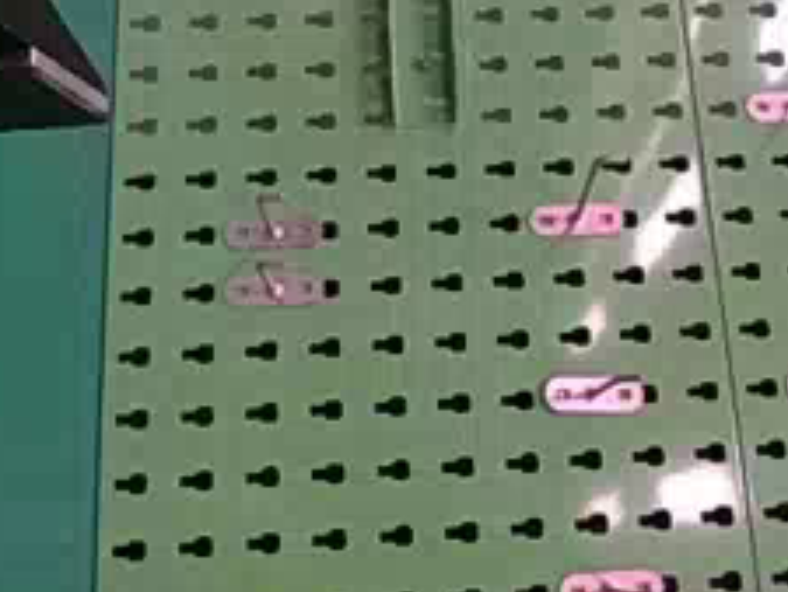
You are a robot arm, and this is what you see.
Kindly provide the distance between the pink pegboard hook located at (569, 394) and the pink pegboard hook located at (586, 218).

5.9 inches

